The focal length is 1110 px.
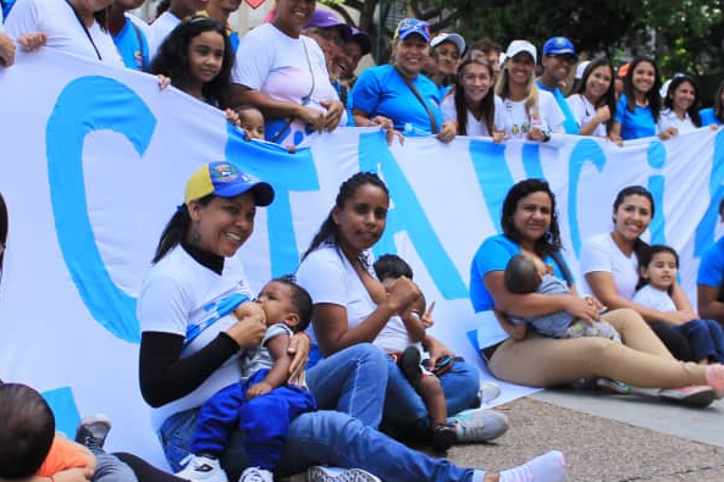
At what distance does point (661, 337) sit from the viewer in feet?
21.5

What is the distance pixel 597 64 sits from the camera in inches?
339

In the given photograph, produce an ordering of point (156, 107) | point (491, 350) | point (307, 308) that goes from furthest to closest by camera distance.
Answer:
point (491, 350) → point (156, 107) → point (307, 308)

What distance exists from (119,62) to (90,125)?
1.28ft

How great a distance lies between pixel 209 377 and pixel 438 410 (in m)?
1.26

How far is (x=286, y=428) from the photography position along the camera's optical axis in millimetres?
3991

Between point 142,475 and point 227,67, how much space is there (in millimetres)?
2997

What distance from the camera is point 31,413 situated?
2513mm

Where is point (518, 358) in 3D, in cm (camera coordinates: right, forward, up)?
(89, 631, -67)

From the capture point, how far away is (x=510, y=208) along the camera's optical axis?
6.23 meters

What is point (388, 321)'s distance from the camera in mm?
4924

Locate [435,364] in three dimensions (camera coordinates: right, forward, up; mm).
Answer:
(346, 5226, -581)

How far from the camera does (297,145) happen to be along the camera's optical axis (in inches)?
244

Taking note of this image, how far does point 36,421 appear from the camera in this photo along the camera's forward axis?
2514mm

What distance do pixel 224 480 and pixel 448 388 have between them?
1.62m

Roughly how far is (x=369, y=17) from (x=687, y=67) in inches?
405

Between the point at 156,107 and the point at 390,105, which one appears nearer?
the point at 156,107

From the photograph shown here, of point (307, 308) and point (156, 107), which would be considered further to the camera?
point (156, 107)

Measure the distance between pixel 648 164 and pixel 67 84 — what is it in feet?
17.1

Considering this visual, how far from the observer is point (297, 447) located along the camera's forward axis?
4.01m

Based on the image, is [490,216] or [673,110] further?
[673,110]

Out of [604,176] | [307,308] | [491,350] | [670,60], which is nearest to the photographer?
[307,308]

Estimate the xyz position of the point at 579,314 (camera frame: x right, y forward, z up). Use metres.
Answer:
(1.17, 5.95, -0.39)
